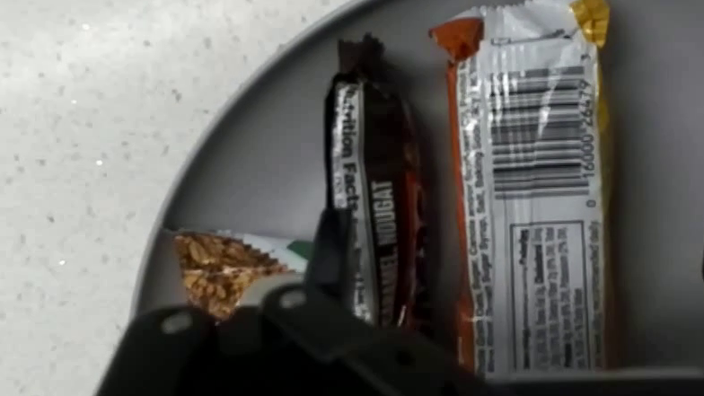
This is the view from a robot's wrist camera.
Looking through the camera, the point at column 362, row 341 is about 9.8 cm away.
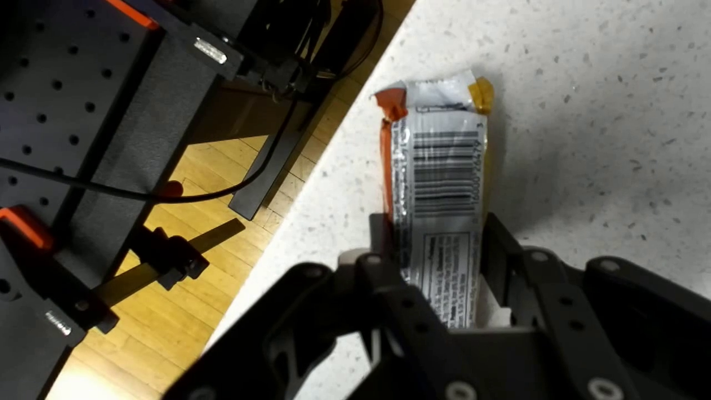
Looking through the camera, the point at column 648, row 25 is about 15.5 cm away.
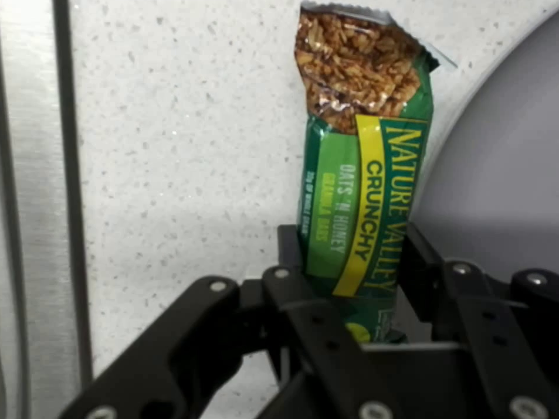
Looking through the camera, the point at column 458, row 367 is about 9.2 cm away.
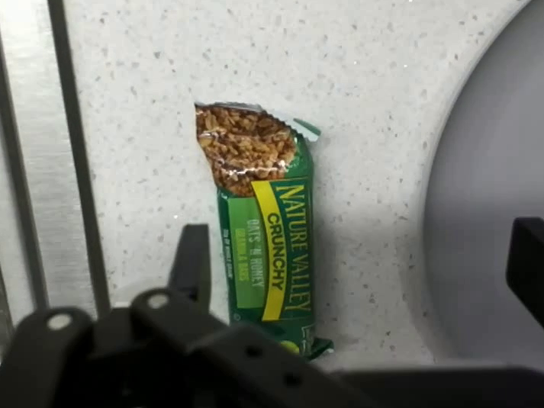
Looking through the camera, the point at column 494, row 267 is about 28.4 cm away.
